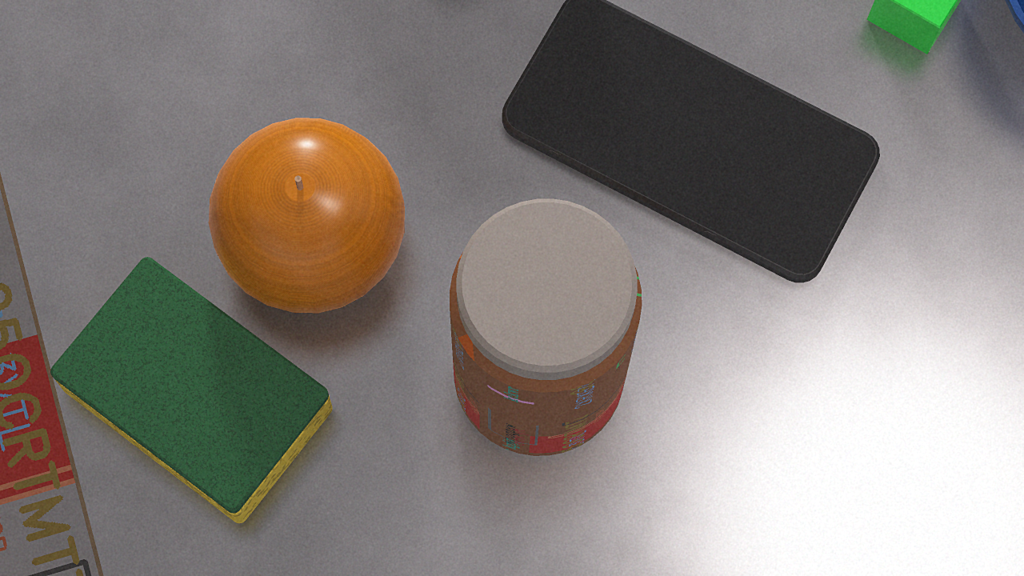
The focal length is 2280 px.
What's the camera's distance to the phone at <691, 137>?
95.0 cm
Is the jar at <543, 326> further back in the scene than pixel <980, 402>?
No
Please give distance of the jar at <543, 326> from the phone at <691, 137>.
18.4 cm
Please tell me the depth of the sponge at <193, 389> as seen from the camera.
89.7 cm
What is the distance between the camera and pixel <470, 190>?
95.1 cm
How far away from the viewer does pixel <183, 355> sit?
90.1 cm
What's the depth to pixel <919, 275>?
94.3 cm
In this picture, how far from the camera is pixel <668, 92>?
95.6 cm
